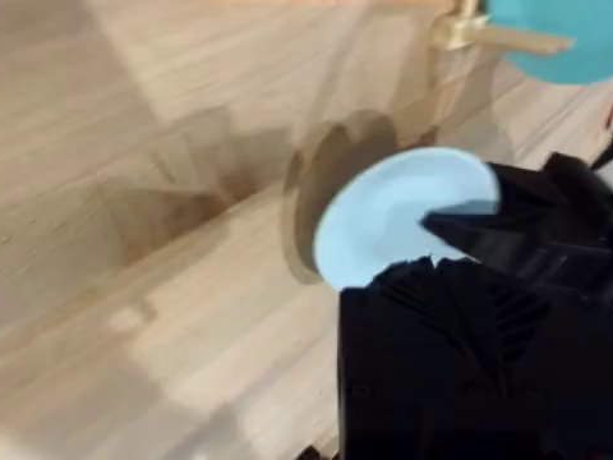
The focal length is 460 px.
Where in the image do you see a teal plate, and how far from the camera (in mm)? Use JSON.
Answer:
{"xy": [594, 31], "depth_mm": 271}

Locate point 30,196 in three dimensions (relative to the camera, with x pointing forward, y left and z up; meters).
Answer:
(0.160, 0.092, 0.011)

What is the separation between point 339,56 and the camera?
236 millimetres

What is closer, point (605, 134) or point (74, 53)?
point (74, 53)

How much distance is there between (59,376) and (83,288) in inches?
1.73

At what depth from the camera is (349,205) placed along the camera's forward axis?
26.1 centimetres

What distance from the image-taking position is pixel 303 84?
227mm

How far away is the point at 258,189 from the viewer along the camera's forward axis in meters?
0.238

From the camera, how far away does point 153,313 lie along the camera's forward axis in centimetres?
22.6

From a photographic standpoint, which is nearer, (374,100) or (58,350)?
(58,350)

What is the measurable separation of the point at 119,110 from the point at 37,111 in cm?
2.6

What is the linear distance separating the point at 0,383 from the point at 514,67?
43.2 centimetres

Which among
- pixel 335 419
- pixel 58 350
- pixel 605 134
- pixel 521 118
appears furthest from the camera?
pixel 605 134

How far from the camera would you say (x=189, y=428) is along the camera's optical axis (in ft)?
0.946

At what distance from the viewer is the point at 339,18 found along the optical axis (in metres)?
0.224

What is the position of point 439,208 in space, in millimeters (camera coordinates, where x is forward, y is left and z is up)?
(280, -81, 13)

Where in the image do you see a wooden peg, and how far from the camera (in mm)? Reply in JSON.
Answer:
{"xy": [484, 36], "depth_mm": 283}

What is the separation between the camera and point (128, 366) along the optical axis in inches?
9.04

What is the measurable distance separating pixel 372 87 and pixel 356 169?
52mm
